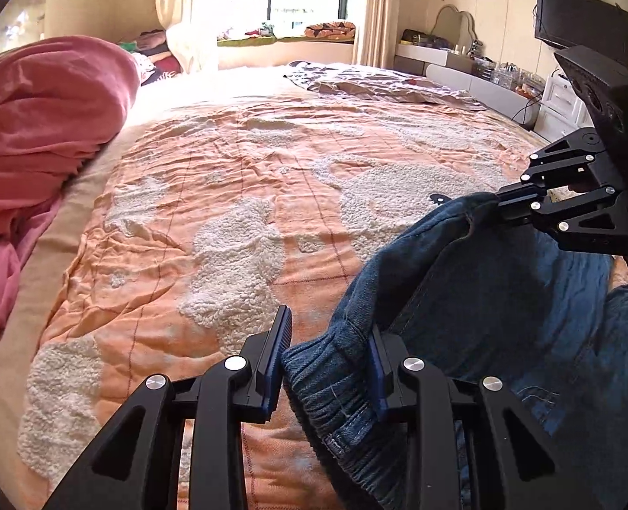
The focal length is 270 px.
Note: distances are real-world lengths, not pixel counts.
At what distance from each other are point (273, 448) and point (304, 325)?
0.266ft

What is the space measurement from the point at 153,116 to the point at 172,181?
466 millimetres

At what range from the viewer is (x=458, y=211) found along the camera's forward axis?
0.136 meters

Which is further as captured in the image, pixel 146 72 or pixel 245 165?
pixel 146 72

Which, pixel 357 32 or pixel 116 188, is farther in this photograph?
pixel 357 32

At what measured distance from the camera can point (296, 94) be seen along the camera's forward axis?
636 millimetres

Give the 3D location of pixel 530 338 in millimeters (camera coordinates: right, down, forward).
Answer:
(147, 59, 131)

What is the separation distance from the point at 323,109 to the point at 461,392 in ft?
1.927

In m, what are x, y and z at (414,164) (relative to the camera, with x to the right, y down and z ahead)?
(0.143, -0.130, 0.347)

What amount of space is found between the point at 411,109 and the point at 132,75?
0.722m

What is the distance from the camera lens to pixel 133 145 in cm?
42.0

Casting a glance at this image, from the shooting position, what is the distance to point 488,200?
5.88 inches

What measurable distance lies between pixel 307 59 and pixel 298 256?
2735 mm

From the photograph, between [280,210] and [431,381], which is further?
[280,210]

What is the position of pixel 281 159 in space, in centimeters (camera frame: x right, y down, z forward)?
(-4.4, -12.9, 34.3)

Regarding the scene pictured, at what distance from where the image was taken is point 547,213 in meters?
0.119

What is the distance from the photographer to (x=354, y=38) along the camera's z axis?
2.018m

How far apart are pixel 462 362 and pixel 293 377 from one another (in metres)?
0.097

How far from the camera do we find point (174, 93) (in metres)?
0.784

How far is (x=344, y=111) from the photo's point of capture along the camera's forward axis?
0.524 meters

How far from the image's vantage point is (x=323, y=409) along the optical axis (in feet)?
0.312

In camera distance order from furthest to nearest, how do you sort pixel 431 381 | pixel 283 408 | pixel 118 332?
pixel 118 332, pixel 283 408, pixel 431 381

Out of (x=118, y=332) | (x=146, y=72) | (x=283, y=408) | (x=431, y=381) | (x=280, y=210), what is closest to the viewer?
(x=431, y=381)
